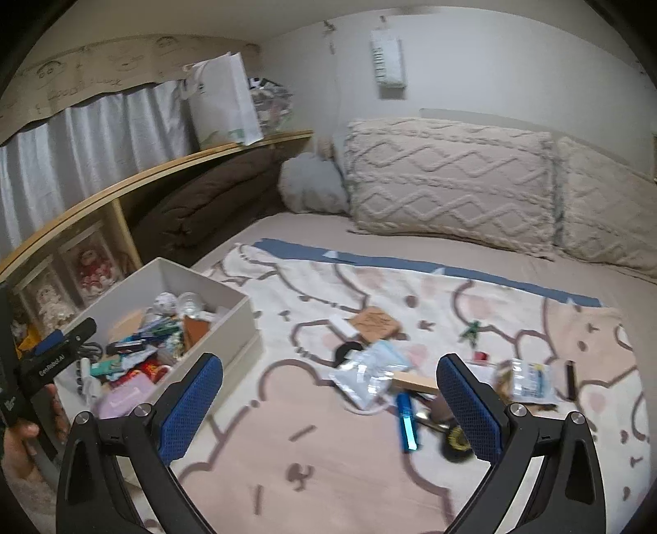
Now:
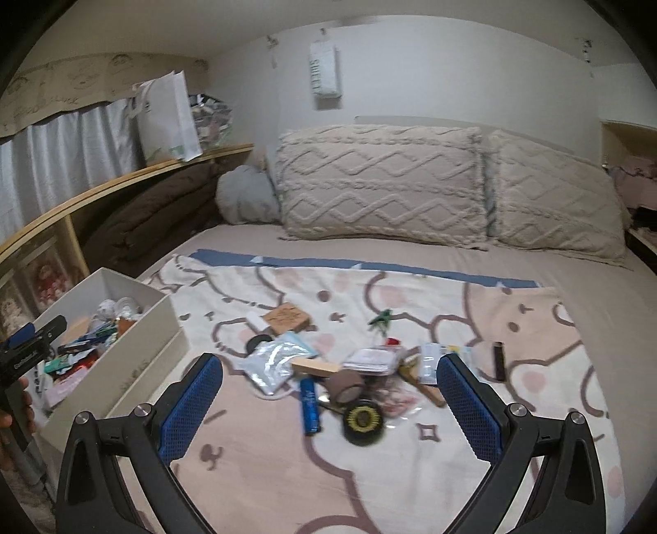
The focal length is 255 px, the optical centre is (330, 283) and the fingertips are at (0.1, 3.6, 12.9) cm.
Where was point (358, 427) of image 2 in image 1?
[458, 445]
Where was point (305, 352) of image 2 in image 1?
[400, 364]
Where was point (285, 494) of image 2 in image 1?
[382, 514]
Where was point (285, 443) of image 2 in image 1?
[382, 461]
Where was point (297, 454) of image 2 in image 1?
[396, 473]
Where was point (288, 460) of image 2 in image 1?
[386, 479]
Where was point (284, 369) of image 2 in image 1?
[378, 381]
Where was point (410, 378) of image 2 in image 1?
[502, 396]
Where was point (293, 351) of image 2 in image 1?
[387, 362]
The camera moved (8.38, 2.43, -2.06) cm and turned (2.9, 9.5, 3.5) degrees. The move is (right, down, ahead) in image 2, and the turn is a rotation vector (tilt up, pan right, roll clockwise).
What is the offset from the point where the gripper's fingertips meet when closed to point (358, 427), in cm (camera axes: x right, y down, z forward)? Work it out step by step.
In image 1: (458, 445)
Lens distortion: too large to triangulate
Estimated depth ~ 24.1 cm
Right of the camera ~ 3.0 cm
Down from the camera ~ 15.5 cm
From the fingertips = (right, down, depth) - fingertips = (3.0, 15.5, 24.1) - (0.1, 3.6, 12.9) = (2.9, 11.9, 11.2) cm
Would the fingertips close on that exact spot? no
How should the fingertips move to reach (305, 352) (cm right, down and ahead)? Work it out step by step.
In image 1: (400, 364)
Lens distortion: too large to triangulate
Estimated depth ~ 35.5 cm
Right of the camera ~ -3.6 cm
Down from the camera ~ 10.0 cm
From the fingertips = (right, down, depth) - fingertips = (-3.6, 10.0, 35.5) - (0.1, 3.6, 12.9) = (-3.7, 6.4, 22.6) cm
Would the fingertips close on that exact spot? no
